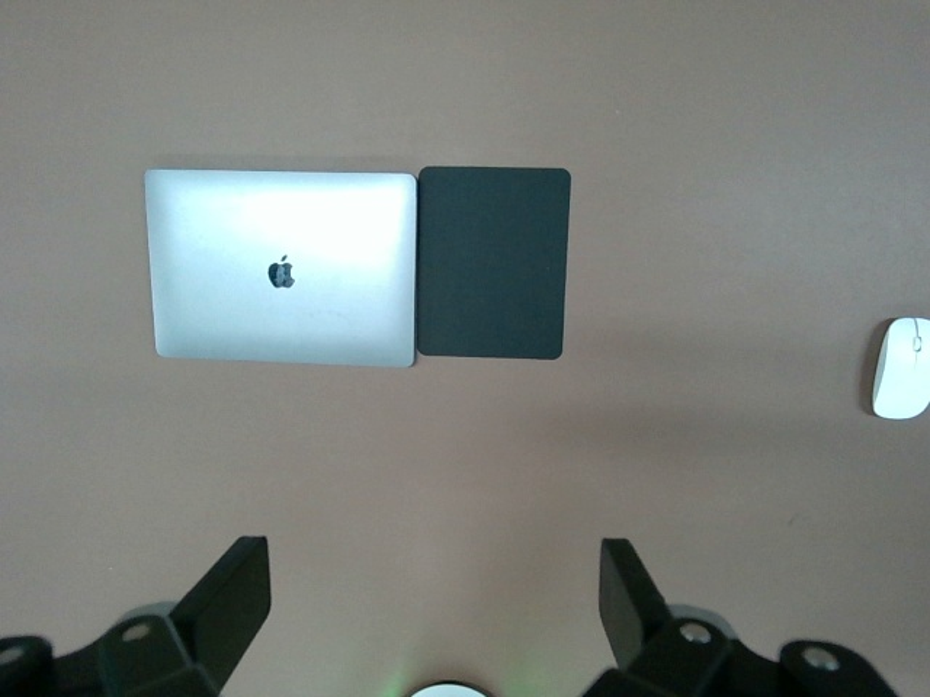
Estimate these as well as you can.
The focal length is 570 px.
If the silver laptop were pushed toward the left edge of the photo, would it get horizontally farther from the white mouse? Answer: yes
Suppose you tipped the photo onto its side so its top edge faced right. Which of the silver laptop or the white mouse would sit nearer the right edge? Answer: the silver laptop
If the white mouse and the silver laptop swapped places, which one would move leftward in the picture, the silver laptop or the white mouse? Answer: the white mouse
